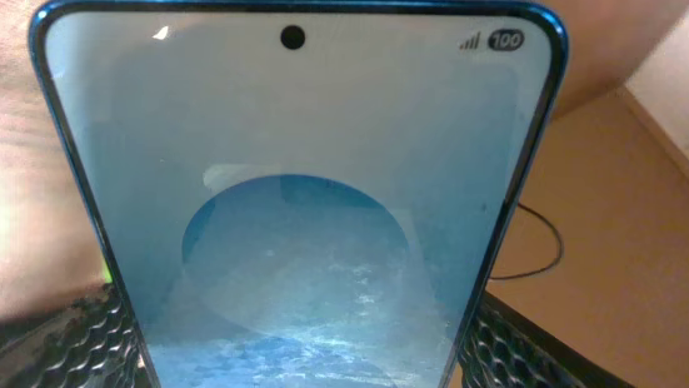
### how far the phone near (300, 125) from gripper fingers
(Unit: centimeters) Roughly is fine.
About 5 cm from the phone near (300, 125).

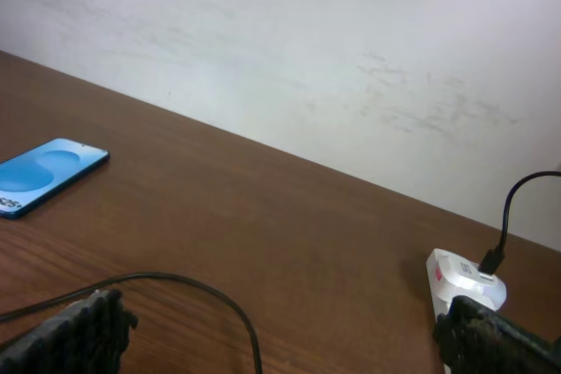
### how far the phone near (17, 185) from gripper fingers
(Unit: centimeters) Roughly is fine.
About 38 cm from the phone near (17, 185).

